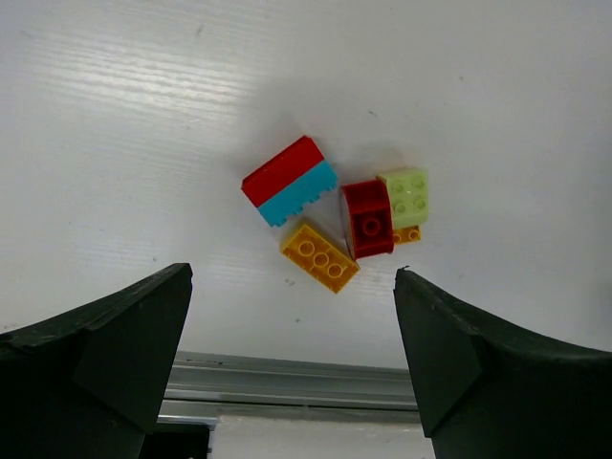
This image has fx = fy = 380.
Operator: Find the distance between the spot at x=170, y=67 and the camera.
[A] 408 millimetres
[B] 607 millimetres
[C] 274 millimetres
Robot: [C] 274 millimetres
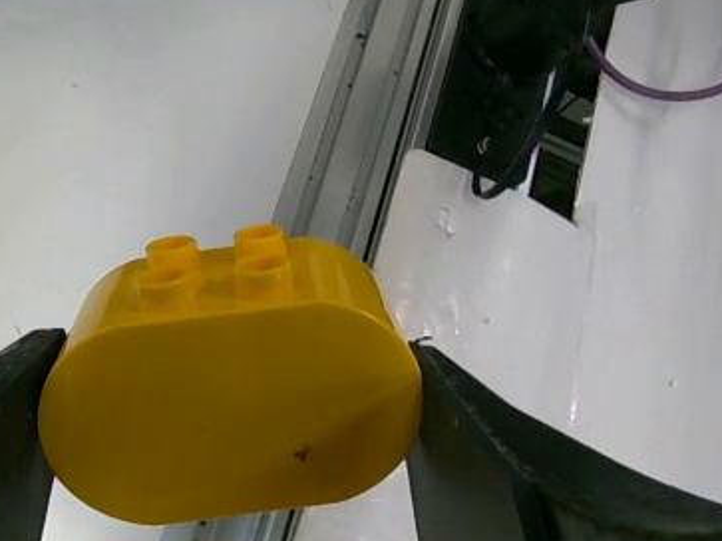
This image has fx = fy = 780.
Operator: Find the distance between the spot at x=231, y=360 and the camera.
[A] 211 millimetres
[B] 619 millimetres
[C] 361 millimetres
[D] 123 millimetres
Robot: [D] 123 millimetres
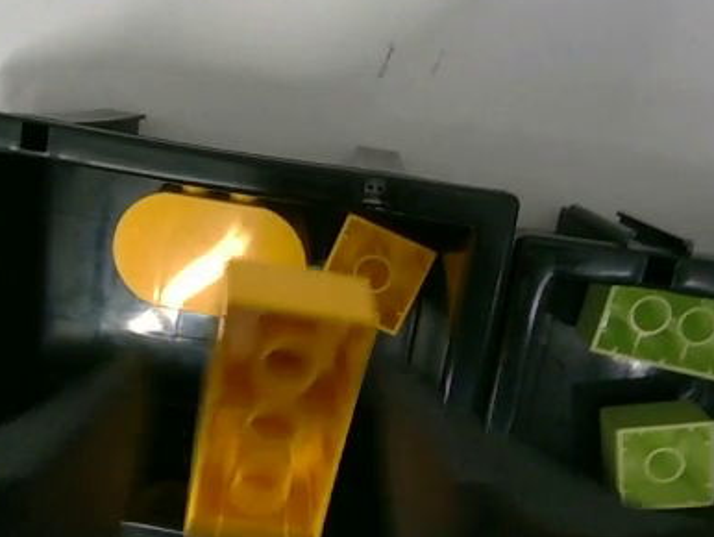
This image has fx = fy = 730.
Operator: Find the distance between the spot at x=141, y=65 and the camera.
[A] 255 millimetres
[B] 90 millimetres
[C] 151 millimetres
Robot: [A] 255 millimetres
